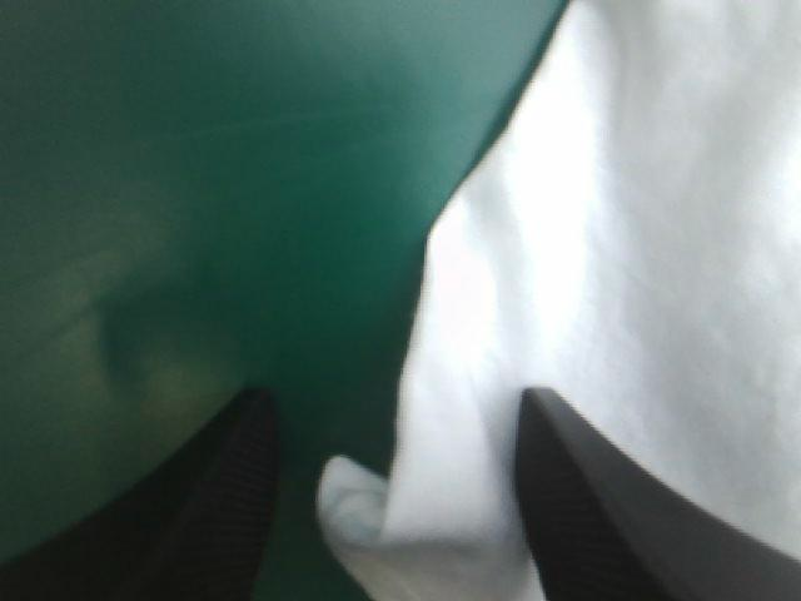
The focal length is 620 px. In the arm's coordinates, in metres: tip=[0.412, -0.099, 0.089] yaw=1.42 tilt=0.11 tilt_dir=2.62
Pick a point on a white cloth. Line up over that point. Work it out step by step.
White cloth: at (613, 262)
Going straight down, the gripper lands at: (404, 432)
Offset right in the picture ≈ 0.041 m
Offset up in the picture ≈ 0.031 m
Picture right, in the arm's axes = (cos(yaw), sin(yaw)) = (cos(1.42), sin(1.42)) = (0.150, 0.989)
Picture up, in the arm's axes = (-sin(yaw), cos(yaw)) = (-0.989, 0.150)
Move = offset right × picture right + offset up × picture up = 0.041 × (0.150, 0.989) + 0.031 × (-0.989, 0.150) = (-0.025, 0.045) m
New position = tip + move = (0.412, -0.099) + (-0.025, 0.045) = (0.387, -0.054) m
Distance to move = √((-0.025)² + 0.045²) = 0.051 m
Lined up before the move (within 0.02 m)? 0.051 ≥ 0.02, so no
